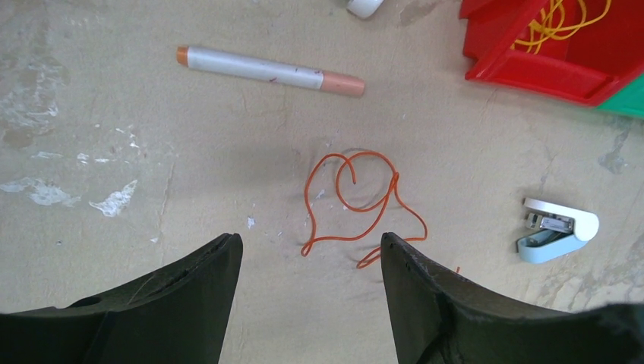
Q: gripper pushed 5 centimeters where it points... still short of the silver marker @ (269, 70)?
A: Yes
Q: Are you pointing at the silver marker @ (269, 70) closely enough that the miss is under 2 centimeters?
A: No
